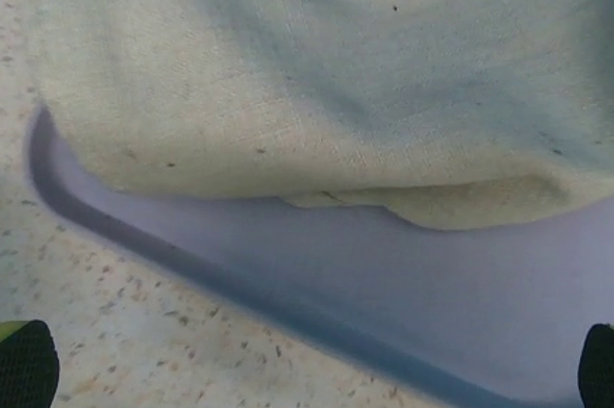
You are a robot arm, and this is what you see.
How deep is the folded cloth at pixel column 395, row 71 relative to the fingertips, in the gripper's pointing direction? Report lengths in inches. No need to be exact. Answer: around 4 inches
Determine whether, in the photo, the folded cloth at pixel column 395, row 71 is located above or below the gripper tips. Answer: above
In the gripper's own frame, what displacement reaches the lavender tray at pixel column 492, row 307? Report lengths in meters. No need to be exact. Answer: right 0.05 meters, then down 0.05 meters, then forward 0.06 meters
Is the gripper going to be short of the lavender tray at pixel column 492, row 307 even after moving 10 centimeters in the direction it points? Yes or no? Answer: no
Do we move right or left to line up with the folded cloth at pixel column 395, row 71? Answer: right
